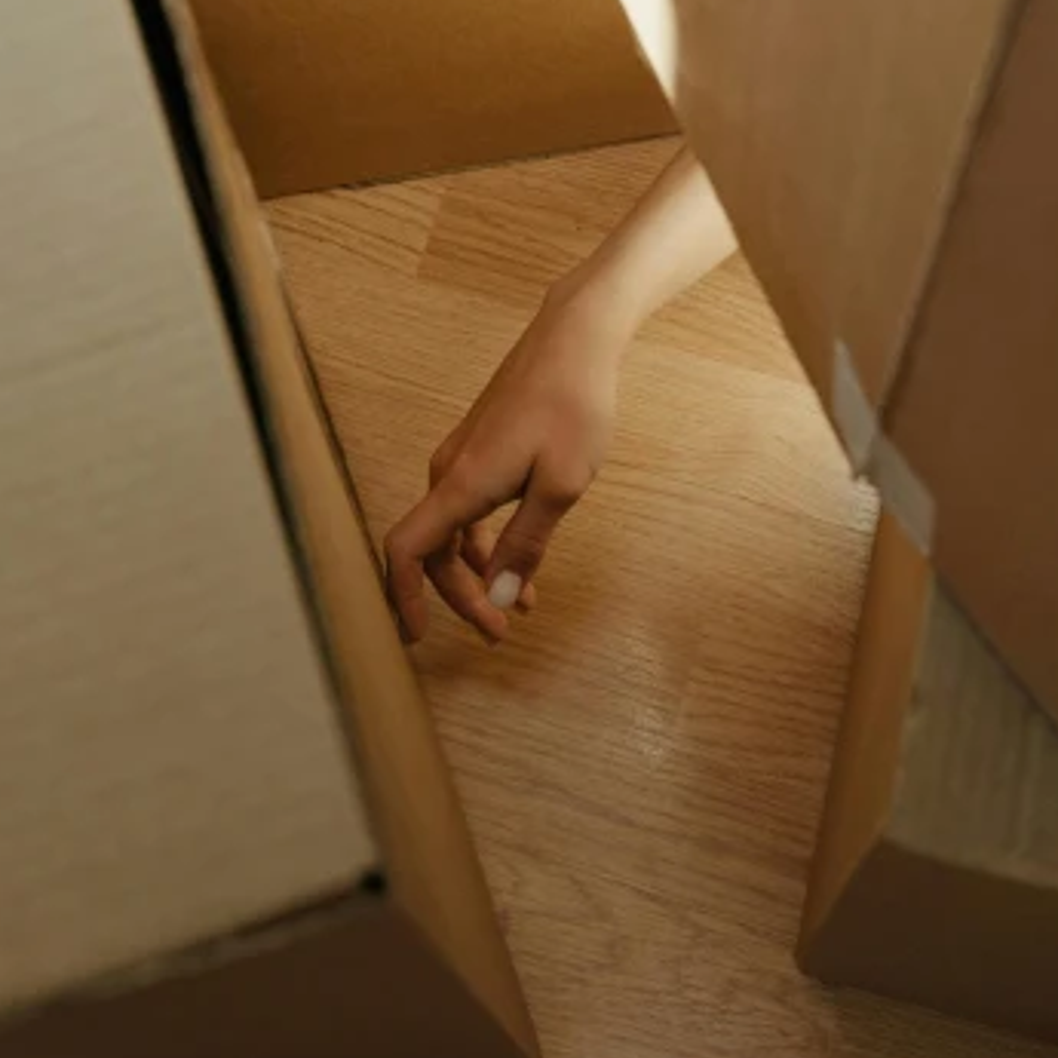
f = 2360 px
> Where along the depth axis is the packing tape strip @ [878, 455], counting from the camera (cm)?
81.7 cm
